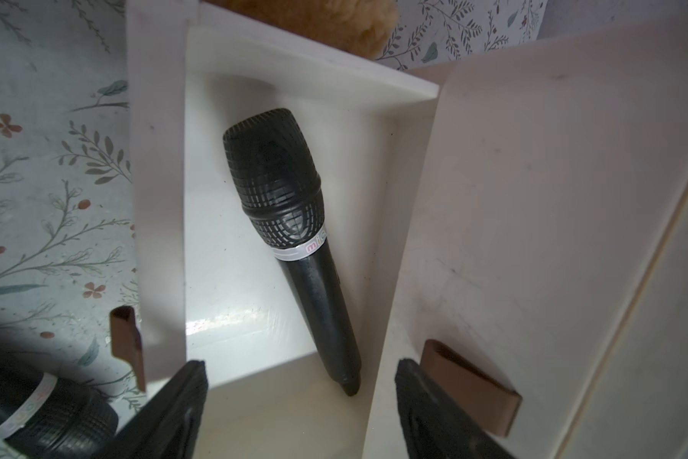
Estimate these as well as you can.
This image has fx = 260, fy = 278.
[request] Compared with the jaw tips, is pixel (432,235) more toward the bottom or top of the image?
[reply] top
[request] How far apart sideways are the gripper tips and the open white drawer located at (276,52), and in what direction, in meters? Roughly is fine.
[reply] 0.01 meters left
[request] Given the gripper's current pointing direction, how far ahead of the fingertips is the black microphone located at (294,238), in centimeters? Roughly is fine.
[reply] ~6 centimeters
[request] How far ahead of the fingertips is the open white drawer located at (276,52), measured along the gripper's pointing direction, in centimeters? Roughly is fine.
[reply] ~4 centimeters
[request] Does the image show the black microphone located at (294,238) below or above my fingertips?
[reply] above
